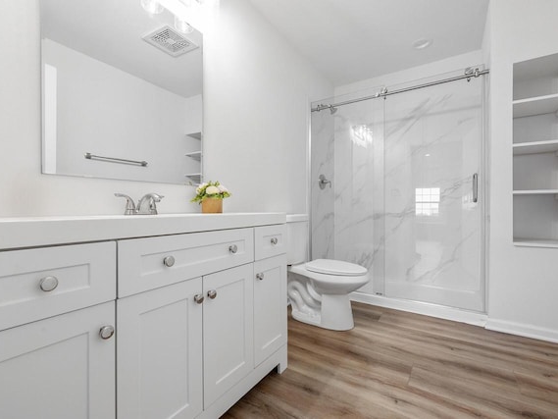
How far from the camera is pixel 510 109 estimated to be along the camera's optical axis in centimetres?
209

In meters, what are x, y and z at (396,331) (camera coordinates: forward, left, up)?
(2.12, -0.87, -0.90)

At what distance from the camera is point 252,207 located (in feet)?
7.07

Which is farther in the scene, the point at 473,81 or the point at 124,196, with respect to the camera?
the point at 473,81

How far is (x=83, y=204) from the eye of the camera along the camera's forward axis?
1162 mm

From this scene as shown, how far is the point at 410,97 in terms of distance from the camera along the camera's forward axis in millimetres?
2787

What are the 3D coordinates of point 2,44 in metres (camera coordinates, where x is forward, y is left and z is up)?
(0.95, 0.96, 0.57)

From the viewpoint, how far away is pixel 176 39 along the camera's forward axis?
5.15 feet

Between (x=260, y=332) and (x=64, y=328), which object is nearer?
(x=64, y=328)

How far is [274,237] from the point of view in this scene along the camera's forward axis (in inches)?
58.5

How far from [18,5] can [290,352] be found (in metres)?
2.08

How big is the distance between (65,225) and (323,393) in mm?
1346

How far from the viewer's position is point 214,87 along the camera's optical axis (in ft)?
5.97

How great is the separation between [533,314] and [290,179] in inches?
81.3

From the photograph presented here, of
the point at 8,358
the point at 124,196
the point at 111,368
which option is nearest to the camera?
the point at 8,358

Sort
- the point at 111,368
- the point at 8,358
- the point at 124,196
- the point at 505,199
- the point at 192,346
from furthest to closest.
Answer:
1. the point at 505,199
2. the point at 124,196
3. the point at 192,346
4. the point at 111,368
5. the point at 8,358

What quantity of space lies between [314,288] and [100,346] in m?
1.78

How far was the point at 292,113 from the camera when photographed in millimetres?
2719

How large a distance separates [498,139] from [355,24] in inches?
56.5

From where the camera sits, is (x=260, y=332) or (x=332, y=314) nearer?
(x=260, y=332)

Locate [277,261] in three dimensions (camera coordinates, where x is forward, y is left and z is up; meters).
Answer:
(1.50, 0.01, -0.28)

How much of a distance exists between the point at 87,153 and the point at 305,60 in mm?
2386

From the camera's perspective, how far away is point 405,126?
285cm
